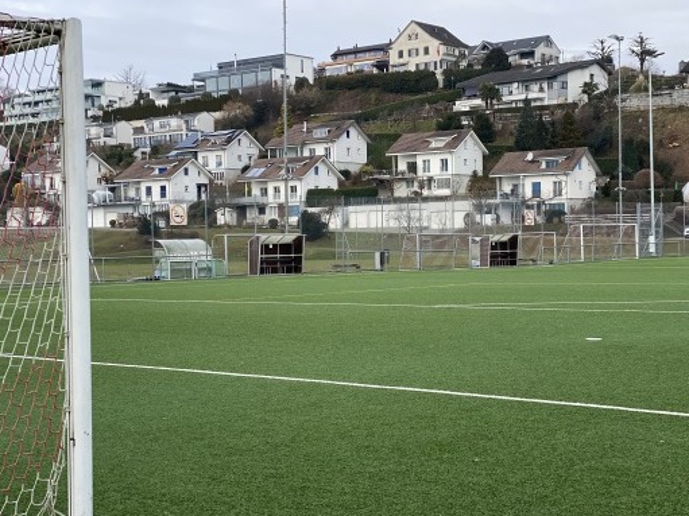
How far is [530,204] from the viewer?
67780 millimetres

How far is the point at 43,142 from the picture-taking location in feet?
15.3

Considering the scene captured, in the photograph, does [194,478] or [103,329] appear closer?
[194,478]

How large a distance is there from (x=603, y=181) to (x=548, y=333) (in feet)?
226

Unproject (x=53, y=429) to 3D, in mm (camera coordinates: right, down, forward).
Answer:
(-1626, 956, 5723)

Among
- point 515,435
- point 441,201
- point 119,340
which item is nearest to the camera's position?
point 515,435

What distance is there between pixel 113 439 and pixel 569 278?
20436 millimetres

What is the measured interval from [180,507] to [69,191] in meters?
1.48

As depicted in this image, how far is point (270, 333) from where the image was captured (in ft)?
40.9

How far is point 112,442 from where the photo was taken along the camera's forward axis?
607 centimetres

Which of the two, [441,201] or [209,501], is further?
[441,201]

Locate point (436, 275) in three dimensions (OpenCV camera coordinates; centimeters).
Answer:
(268, 51, 2980)

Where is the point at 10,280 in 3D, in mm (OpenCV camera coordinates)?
(-2491, 171, 7651)

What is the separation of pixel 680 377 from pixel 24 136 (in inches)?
211

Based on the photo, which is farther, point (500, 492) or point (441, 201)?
point (441, 201)

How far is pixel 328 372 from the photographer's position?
8888mm

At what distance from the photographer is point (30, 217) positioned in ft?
16.7

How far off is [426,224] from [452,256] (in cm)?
1774

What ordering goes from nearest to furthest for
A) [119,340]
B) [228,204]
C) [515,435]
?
[515,435] → [119,340] → [228,204]

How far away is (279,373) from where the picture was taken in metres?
8.87

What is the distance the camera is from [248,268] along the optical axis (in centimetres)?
3393

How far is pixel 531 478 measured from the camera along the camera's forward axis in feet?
16.1

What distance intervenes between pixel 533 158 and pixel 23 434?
7486cm
